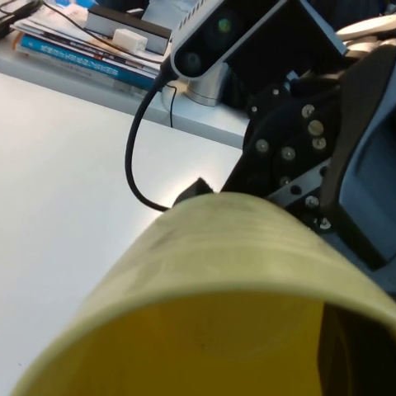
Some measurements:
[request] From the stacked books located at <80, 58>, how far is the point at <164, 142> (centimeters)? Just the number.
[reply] 23.6
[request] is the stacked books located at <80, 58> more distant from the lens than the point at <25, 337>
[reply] Yes.
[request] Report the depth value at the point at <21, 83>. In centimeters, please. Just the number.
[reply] 104.6
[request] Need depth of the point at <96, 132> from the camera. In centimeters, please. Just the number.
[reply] 94.9
